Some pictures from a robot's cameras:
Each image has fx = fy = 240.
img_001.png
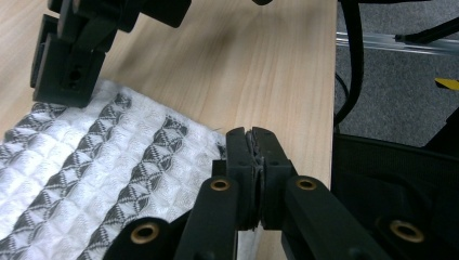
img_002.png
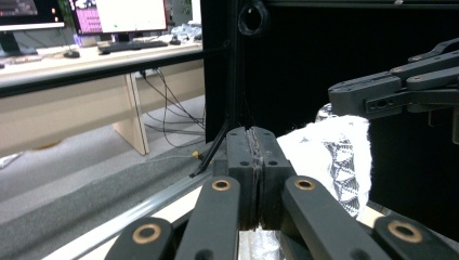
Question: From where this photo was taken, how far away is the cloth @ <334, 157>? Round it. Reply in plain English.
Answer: Estimated at 11 cm.

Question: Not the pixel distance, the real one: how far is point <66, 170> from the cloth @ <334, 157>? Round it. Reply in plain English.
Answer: They're about 184 cm apart.

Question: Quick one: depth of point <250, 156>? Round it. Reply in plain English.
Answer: Roughly 9 cm from the viewpoint.

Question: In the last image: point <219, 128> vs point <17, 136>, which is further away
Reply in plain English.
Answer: The farther one is point <219, 128>.

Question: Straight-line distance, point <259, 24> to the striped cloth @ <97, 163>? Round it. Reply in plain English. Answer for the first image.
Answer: Straight line: 14 cm.

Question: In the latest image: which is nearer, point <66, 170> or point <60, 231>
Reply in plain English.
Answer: The nearer one is point <60, 231>.

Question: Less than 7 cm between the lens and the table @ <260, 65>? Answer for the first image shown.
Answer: no

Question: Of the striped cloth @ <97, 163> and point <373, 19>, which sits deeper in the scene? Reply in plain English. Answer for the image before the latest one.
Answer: Point <373, 19> is the more distant one.

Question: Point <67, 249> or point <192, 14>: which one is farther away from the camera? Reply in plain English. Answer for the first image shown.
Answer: Point <192, 14> lies farther out.

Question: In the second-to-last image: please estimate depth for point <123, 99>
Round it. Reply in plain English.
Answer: Approximately 13 cm.

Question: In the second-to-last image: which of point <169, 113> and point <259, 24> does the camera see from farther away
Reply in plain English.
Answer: It would be point <259, 24>.

